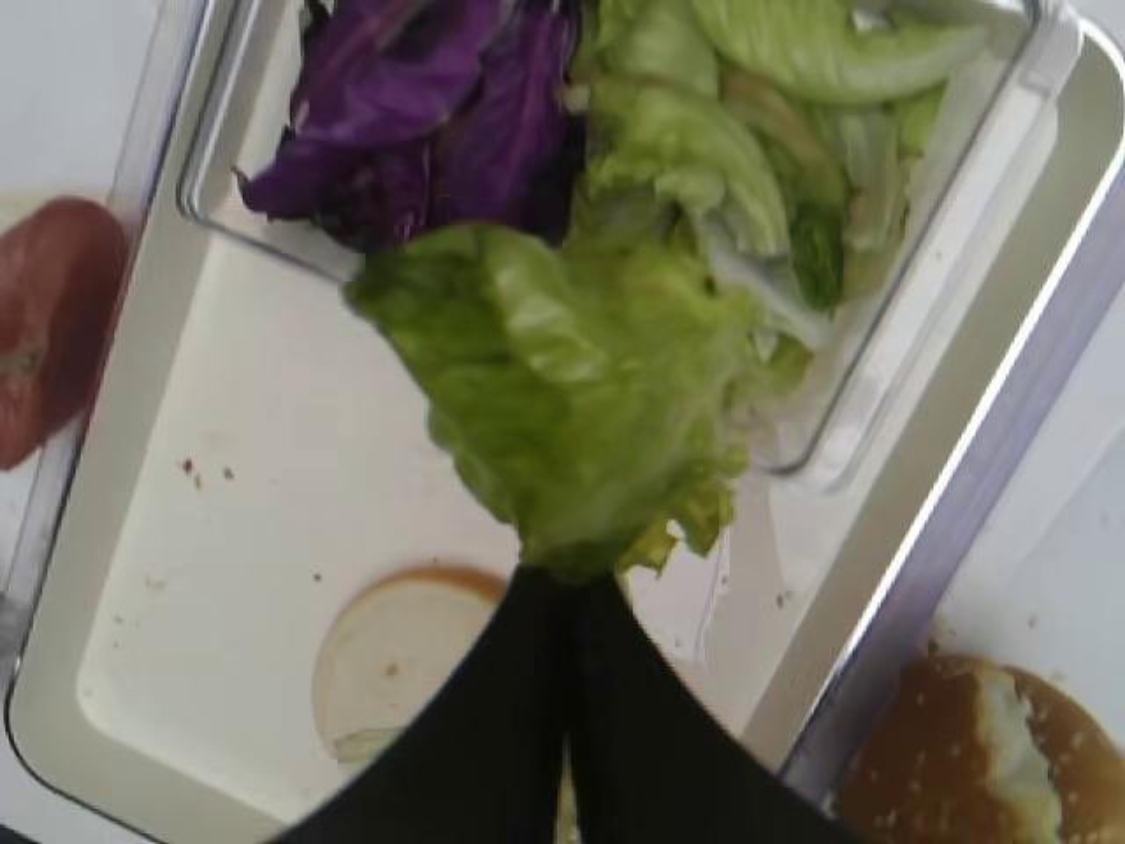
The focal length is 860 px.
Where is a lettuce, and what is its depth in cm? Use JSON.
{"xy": [805, 44], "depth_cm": 22.4}
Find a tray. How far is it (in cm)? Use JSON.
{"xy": [818, 431], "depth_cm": 27.2}
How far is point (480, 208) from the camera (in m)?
0.243
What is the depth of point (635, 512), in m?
0.115
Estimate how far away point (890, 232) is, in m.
0.223
